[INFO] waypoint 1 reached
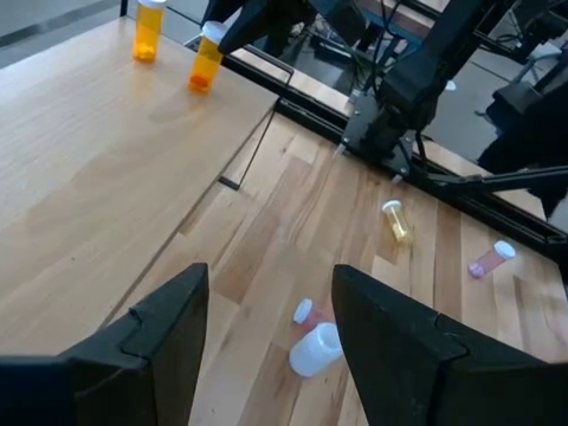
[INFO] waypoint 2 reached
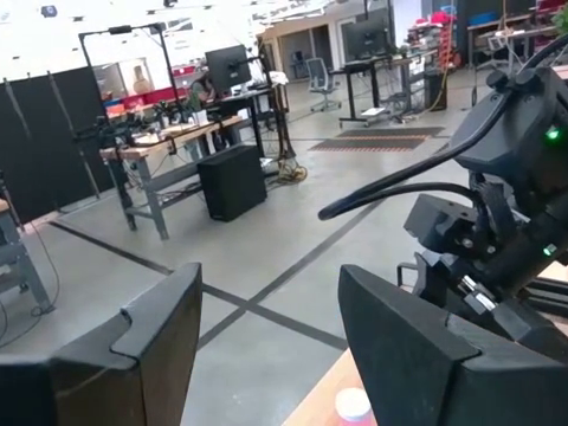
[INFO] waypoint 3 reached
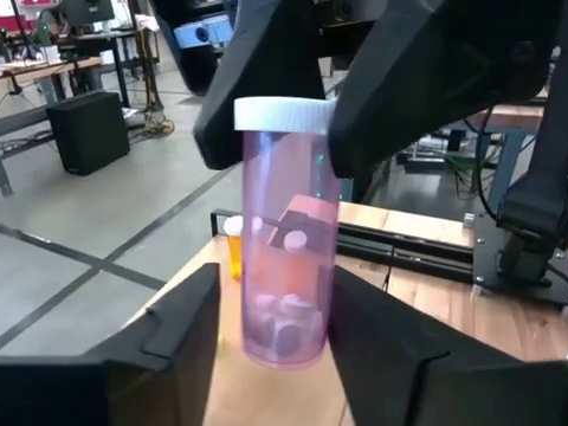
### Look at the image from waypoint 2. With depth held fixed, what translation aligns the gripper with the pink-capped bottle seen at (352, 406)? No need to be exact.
Right: 7 cm, then down: 18 cm

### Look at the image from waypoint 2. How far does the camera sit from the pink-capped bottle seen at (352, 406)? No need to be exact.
29 cm

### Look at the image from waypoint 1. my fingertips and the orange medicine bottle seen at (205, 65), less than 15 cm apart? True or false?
False

